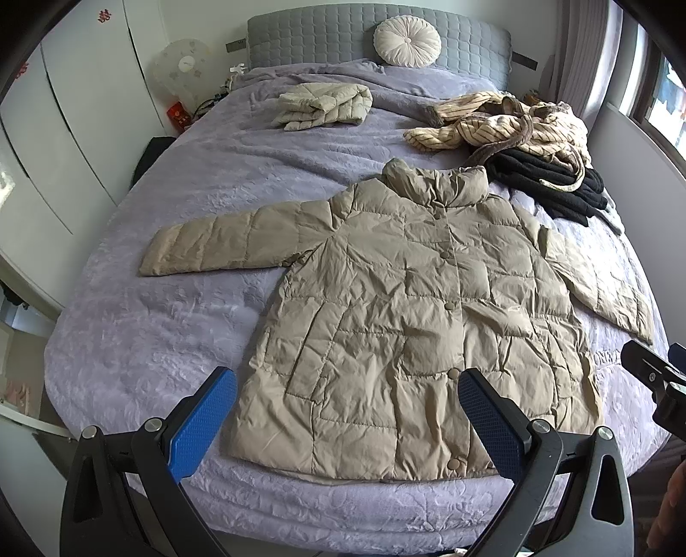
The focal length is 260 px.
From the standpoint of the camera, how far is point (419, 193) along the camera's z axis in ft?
1.579

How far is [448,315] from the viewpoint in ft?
1.139

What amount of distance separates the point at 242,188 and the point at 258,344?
0.430 meters

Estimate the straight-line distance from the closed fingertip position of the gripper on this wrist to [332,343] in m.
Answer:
0.213

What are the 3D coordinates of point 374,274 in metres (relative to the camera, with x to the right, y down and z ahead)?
(0.046, -0.021, 0.401)

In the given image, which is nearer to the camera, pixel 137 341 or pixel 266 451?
pixel 266 451

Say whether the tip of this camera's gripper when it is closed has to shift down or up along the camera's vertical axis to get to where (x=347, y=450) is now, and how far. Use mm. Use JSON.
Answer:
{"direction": "down", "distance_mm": 144}

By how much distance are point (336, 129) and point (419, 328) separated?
71.4 centimetres

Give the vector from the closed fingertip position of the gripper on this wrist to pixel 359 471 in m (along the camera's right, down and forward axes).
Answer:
(0.016, 0.165, 0.107)

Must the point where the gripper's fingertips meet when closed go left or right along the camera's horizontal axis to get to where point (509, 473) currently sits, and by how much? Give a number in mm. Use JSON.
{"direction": "right", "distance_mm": 55}

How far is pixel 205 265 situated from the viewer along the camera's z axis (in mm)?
440

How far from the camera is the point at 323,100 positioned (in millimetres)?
693

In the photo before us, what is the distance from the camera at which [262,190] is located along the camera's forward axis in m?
0.576

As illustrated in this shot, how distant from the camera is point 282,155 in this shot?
0.652 metres

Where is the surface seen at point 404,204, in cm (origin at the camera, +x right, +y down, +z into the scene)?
(11.6, -16.0, 48.0)

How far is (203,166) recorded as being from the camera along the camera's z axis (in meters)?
0.683

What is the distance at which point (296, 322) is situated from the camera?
35.6cm

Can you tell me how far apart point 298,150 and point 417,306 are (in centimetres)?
57.0

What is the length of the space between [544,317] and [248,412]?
0.459m

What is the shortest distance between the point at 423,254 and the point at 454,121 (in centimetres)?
58.3

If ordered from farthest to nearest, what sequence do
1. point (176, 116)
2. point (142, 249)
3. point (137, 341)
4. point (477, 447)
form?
point (176, 116) > point (142, 249) > point (137, 341) > point (477, 447)

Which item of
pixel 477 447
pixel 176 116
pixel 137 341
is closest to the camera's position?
pixel 477 447

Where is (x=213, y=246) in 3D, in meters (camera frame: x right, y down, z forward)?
(-0.249, -0.080, 0.458)

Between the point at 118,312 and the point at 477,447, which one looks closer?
the point at 477,447

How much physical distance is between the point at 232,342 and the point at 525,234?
56.0 cm

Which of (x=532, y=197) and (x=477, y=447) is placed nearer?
(x=477, y=447)

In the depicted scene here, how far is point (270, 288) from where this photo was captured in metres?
0.421
